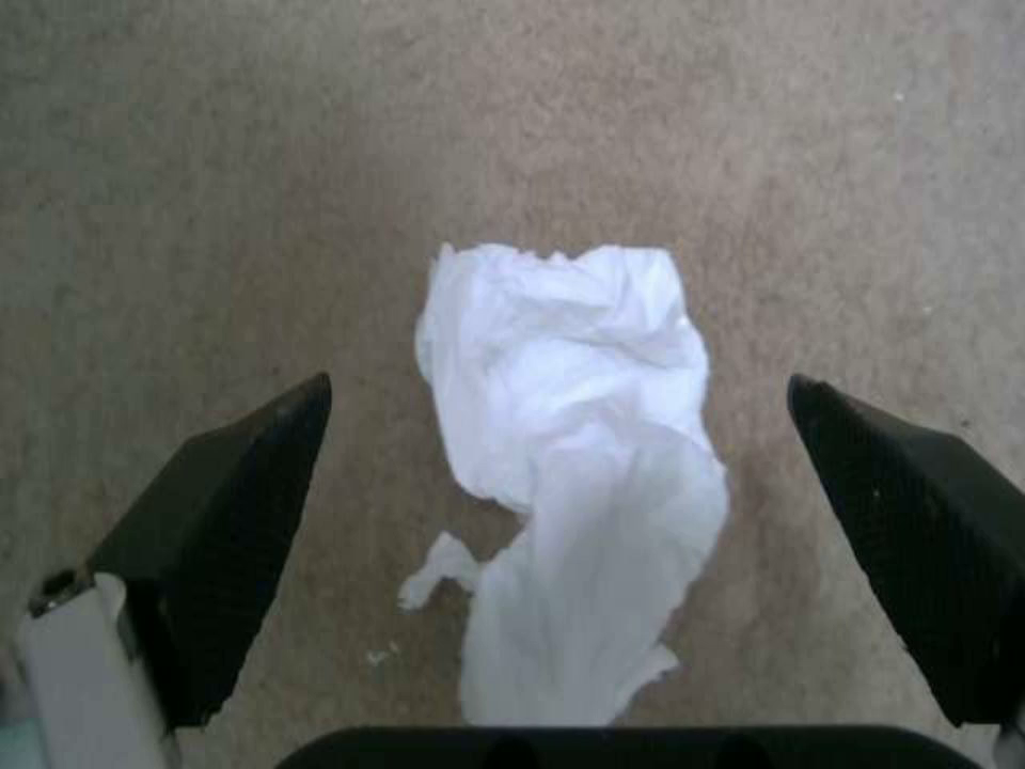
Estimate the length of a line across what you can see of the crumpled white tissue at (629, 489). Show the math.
True size ≈ 7.1 cm
Opposite edges: (456, 479), (728, 496)
Size in pixels = √((728 − 456)² + (496 − 479)²) = 273 px
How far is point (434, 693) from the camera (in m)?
0.139
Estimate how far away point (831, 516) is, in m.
0.161
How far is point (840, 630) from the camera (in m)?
0.156
